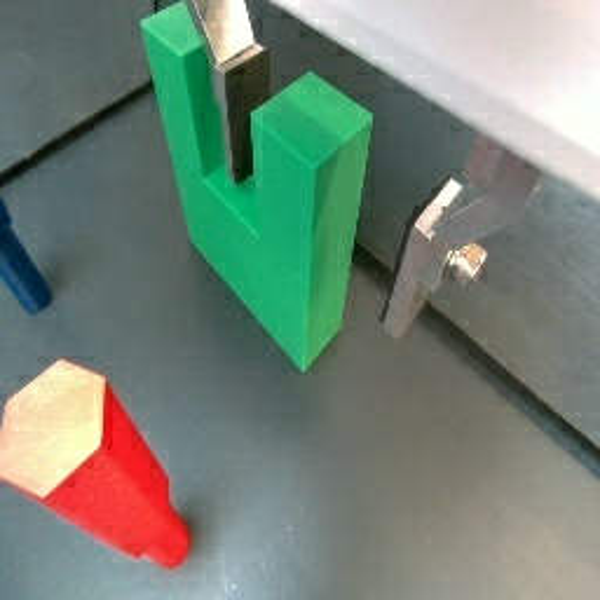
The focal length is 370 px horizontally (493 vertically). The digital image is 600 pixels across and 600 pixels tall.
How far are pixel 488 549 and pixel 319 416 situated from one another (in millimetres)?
85

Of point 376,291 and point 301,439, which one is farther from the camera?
point 376,291

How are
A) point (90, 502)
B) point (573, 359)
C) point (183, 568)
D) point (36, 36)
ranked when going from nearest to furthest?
point (90, 502) < point (183, 568) < point (573, 359) < point (36, 36)

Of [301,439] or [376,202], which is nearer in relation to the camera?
[301,439]

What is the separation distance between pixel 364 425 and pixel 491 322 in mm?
77

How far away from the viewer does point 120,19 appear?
0.287m

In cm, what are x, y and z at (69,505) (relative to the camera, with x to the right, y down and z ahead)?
(-4.6, 3.1, 7.5)

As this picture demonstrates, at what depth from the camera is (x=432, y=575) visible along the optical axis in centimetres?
15.3

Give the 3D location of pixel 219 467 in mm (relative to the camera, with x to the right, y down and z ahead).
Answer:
(-35, 58, 171)

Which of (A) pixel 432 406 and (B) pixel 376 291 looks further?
(B) pixel 376 291

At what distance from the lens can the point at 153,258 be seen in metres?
0.226

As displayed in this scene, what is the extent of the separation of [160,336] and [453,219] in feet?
0.522

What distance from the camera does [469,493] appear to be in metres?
0.168

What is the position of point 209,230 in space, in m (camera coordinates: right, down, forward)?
(-0.046, -0.030, 0.201)

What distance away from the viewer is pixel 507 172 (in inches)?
3.22

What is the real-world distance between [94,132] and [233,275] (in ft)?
0.546

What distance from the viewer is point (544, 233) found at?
17.8cm

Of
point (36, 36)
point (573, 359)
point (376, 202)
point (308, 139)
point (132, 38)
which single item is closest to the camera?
point (308, 139)

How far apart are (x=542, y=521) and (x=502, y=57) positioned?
166mm

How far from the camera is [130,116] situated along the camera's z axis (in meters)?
0.290

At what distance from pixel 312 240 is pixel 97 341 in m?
0.137

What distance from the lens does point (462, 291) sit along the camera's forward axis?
7.67 inches

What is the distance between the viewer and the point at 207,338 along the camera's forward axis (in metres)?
0.202
